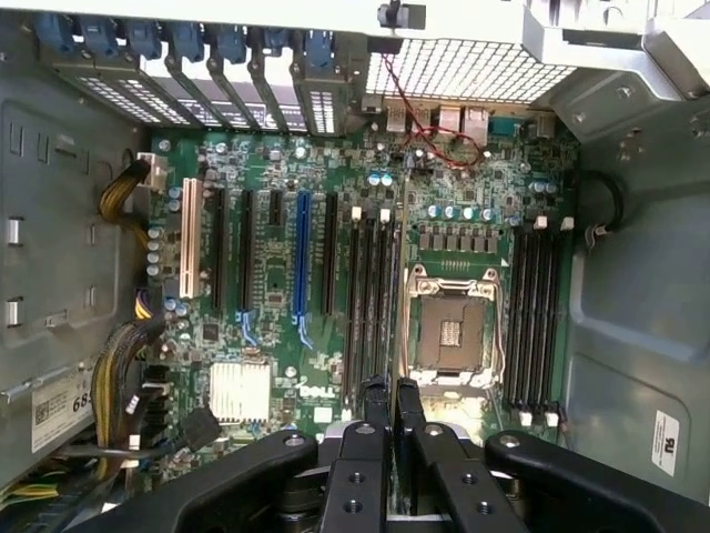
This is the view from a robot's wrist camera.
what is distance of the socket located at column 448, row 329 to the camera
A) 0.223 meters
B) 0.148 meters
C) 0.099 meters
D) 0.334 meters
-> D)
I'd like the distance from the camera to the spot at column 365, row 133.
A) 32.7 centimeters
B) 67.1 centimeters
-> A)
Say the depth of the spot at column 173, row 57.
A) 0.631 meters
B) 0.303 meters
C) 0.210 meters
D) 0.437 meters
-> C)
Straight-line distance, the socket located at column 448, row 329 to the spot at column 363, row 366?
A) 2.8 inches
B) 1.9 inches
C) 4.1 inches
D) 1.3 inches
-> A)
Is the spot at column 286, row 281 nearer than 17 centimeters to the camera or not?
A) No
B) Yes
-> A)
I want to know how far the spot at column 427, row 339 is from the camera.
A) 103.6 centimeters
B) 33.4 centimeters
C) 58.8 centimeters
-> B)
